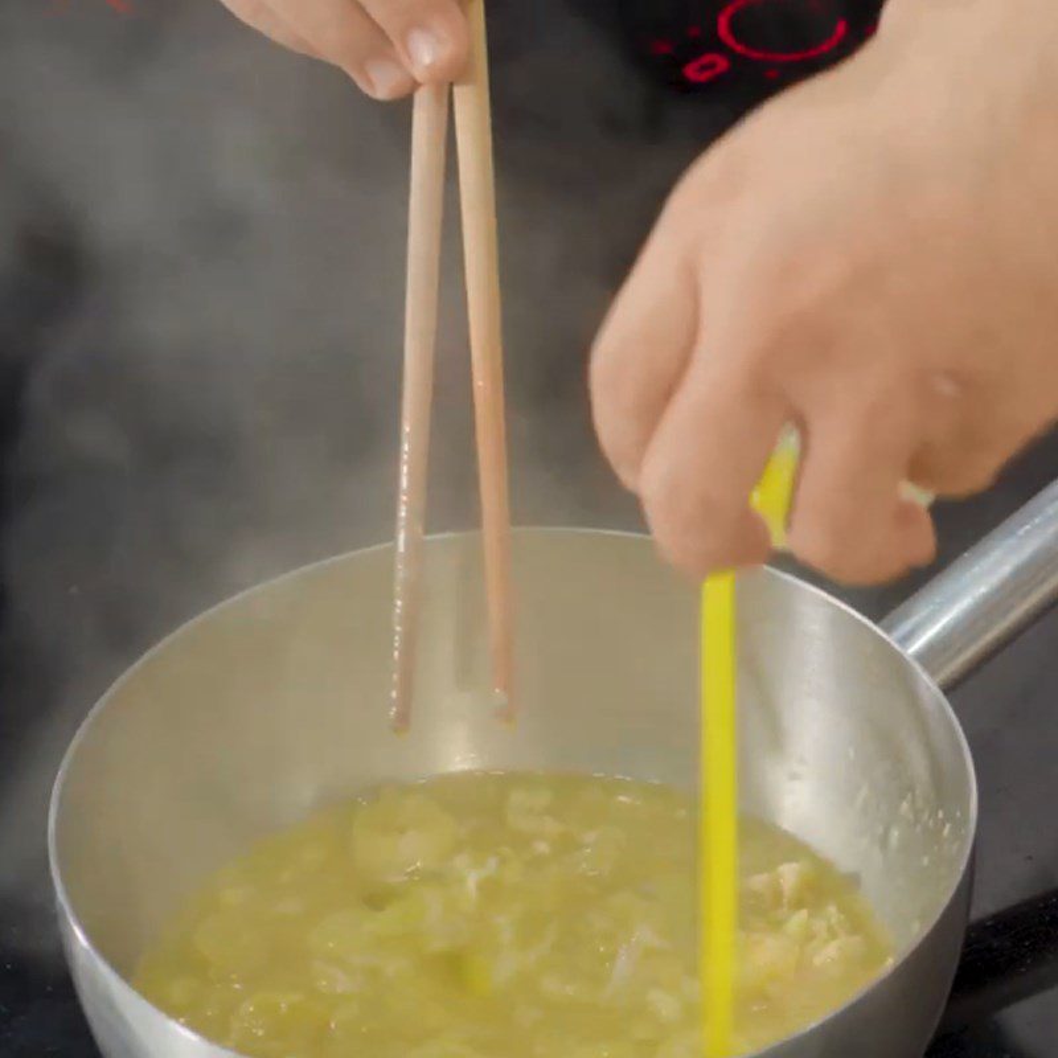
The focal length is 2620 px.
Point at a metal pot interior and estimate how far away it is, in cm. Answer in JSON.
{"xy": [581, 709], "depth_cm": 64.8}
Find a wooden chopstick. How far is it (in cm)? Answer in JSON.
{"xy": [417, 381], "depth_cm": 55.1}
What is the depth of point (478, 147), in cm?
52.3
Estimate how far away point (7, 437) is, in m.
0.685
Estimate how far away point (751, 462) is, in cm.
43.1
